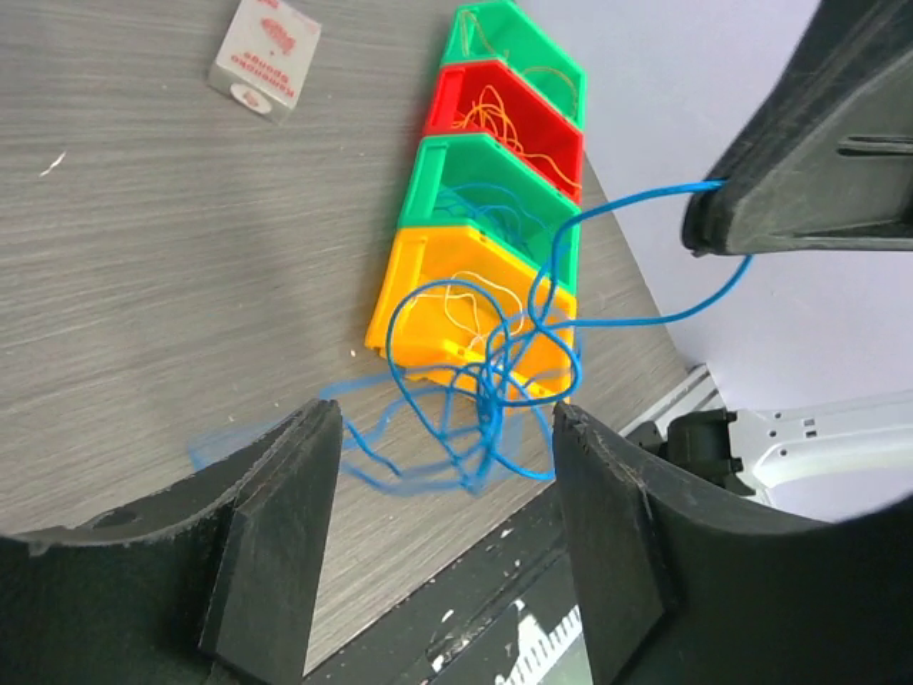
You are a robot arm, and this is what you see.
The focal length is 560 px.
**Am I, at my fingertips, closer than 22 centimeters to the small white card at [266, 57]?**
Nope

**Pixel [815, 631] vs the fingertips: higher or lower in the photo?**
Lower

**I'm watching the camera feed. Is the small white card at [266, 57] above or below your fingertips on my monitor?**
Above

